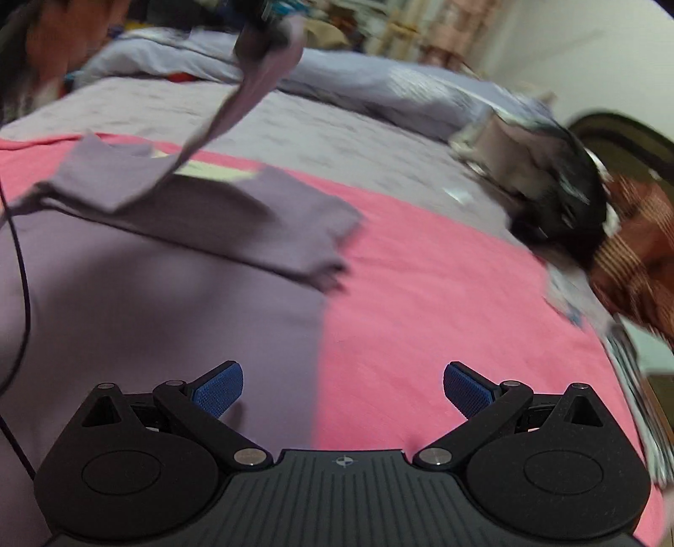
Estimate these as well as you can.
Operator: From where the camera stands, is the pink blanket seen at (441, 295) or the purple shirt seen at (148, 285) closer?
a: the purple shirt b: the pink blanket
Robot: a
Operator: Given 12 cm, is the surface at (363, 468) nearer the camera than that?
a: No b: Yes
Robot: b
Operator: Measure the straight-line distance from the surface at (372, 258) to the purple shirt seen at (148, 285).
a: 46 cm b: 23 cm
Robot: b
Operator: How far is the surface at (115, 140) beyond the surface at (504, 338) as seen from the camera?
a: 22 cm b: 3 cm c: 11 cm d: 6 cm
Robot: d
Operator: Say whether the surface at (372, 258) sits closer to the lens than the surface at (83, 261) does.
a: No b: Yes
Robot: a
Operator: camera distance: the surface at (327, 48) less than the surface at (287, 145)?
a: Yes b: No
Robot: b
